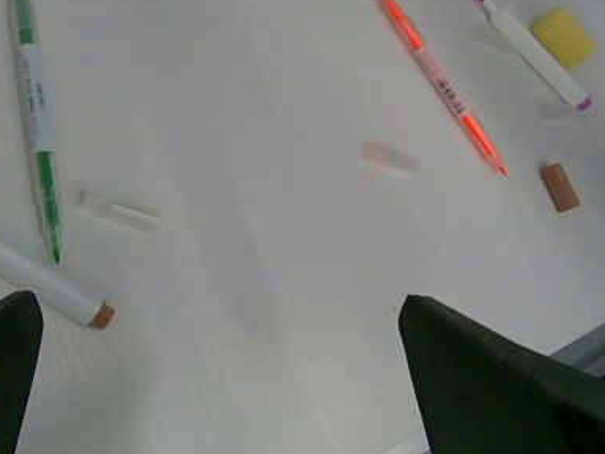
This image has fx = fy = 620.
How far forward, along the gripper's axis, is the orange-red pen near 408,32 from the tips of the jaws? (Unit: centimetres) Tell me briefly.
=> 24.7 cm from the fingertips.
What is the lateral distance, with direction, from the gripper tips to the orange-red pen near 408,32? (Unit: centimetres) Tell me briefly.
=> About 10.4 cm to the right, I think.
Is the white pen near 59,292 left or right of the robot hand? Tell me briefly.
=> Left, no doubt.
How far should the end effector advance along its axis to be level with the white pen near 59,292? (Unit: centimetres) Tell me briefly.
=> Roughly 5.9 cm.
